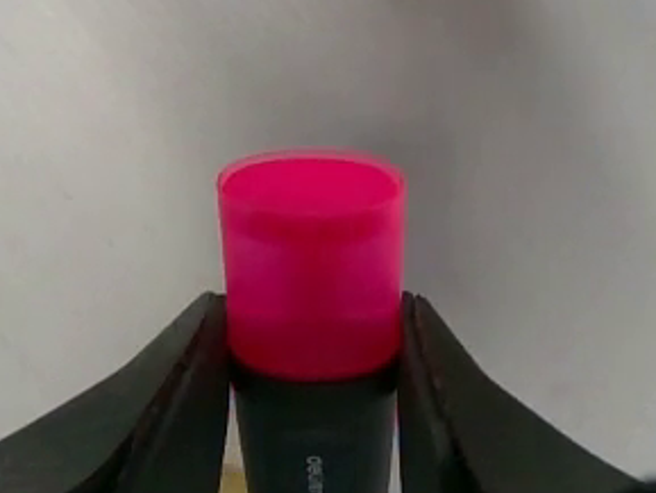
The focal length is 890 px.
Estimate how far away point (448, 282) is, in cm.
22.0
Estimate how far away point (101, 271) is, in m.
0.240
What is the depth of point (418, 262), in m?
0.219
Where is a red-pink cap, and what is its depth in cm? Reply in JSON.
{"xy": [312, 221], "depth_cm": 12.1}
